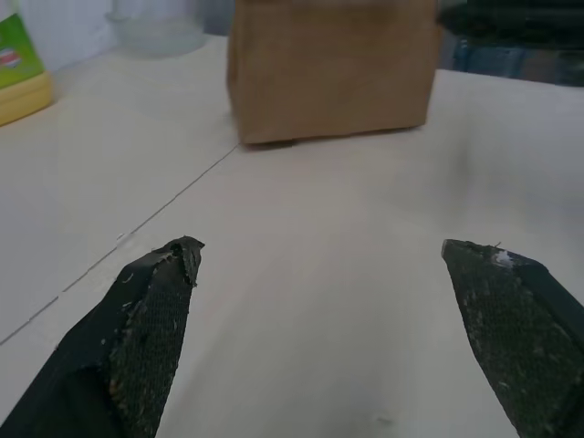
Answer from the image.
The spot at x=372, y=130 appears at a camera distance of 37cm.
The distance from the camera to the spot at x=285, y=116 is 35cm.
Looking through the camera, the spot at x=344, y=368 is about 20cm away.
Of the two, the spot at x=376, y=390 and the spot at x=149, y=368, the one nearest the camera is the spot at x=149, y=368.
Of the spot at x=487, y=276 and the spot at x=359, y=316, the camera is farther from the spot at x=359, y=316.
